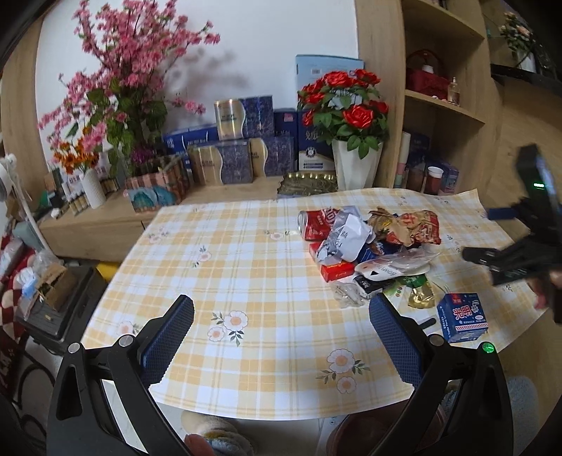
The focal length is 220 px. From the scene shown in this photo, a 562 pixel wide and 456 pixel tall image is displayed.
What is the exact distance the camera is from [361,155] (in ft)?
1.732

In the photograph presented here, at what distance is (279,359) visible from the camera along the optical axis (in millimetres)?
268

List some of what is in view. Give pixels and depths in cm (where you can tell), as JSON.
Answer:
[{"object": "brown bin", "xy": [379, 435]}, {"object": "blue milk carton", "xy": [463, 317]}, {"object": "yellow checked table", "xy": [246, 281], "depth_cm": 39.0}, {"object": "pink blossom plant", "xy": [123, 88], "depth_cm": 53.4}, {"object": "red snack bag", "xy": [415, 228], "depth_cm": 34.4}, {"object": "red can", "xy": [316, 221], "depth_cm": 46.4}]

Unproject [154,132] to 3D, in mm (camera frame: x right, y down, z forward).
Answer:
(-599, -486, 833)

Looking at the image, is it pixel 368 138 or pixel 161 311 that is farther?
pixel 368 138

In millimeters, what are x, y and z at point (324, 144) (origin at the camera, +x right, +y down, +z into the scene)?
(186, -366, 828)

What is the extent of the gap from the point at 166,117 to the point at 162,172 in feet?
1.446

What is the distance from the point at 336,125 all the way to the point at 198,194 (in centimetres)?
55.1

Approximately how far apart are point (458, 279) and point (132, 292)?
27.38 inches

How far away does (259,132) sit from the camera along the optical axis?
0.743 m

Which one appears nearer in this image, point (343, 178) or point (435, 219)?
point (435, 219)

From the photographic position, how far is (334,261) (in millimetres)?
373

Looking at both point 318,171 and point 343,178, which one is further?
point 318,171

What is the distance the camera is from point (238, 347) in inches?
11.16

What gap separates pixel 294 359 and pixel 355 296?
139 millimetres

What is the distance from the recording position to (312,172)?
34.49 inches

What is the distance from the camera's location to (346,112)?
19.41 inches

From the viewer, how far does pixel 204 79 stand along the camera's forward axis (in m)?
0.737
